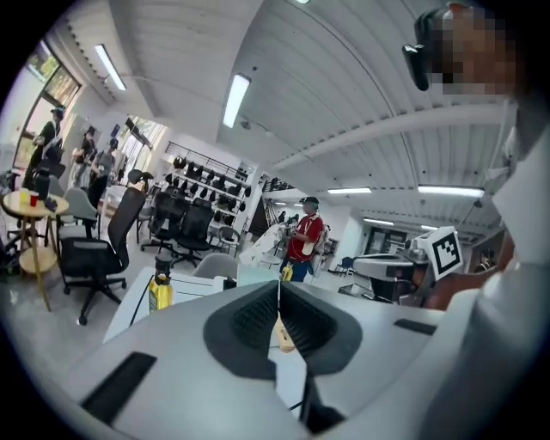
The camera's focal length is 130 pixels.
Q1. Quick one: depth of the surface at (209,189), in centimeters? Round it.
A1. 276 centimeters

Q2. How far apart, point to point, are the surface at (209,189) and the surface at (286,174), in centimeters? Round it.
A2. 254 centimeters

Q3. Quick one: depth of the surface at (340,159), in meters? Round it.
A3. 2.51 meters

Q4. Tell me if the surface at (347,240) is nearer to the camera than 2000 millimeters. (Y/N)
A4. N

